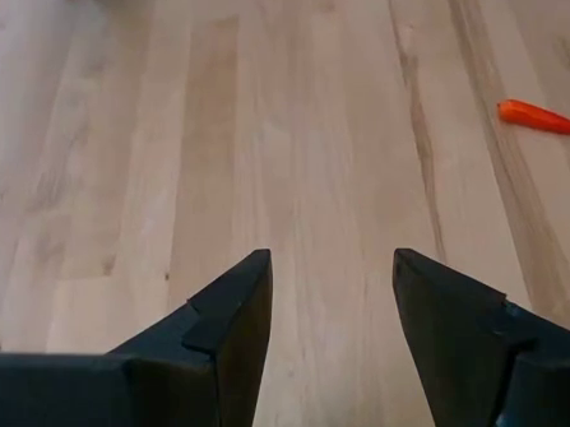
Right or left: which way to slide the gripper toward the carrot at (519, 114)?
right
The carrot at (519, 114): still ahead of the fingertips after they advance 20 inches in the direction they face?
no
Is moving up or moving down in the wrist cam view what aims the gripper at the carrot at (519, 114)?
up
